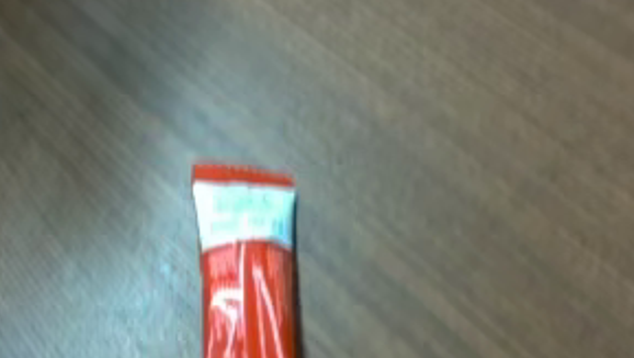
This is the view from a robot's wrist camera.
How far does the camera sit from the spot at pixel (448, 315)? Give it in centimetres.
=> About 21.7 centimeters.
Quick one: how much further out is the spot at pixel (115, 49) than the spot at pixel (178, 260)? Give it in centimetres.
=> About 4.6 centimeters.
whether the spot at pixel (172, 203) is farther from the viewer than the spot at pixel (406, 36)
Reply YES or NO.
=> NO.
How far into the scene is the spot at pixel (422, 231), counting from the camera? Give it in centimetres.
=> About 23.2 centimeters.
